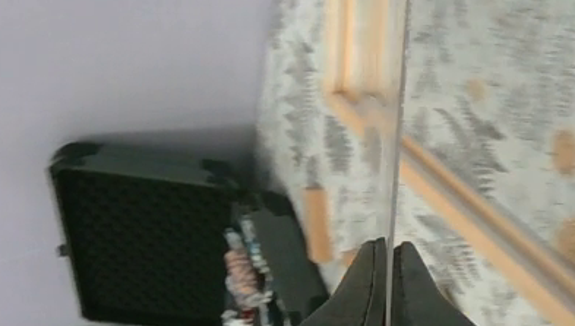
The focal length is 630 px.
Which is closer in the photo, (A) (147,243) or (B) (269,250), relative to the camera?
(B) (269,250)

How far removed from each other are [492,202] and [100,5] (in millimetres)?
455

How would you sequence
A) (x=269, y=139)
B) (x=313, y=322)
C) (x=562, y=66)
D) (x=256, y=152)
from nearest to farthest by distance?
(x=313, y=322) → (x=562, y=66) → (x=269, y=139) → (x=256, y=152)

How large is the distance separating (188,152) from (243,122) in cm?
8.0

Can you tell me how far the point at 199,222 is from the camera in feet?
2.610

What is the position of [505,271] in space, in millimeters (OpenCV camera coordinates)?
(119, 59, 331)

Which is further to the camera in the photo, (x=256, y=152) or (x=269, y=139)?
(x=256, y=152)

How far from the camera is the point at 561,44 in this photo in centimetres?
28.6

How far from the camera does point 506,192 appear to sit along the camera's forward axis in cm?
34.3

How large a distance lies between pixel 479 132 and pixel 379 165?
5.82 inches

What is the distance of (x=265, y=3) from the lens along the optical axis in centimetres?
70.7

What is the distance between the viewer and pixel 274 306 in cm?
67.8

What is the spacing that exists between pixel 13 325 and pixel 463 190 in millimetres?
812

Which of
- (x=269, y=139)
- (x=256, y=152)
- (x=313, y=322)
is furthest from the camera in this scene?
(x=256, y=152)

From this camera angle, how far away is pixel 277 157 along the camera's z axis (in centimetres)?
77.0

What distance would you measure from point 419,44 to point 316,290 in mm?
316

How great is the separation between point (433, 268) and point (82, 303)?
2.061ft

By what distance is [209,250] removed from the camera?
84.0cm

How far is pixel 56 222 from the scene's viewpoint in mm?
858

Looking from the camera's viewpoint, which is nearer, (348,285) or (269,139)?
(348,285)

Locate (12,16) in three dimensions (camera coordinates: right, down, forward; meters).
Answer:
(-0.251, -0.135, 0.638)

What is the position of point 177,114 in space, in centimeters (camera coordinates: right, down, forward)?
(-12.7, -5.7, 78.6)

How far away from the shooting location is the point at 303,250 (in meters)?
0.691
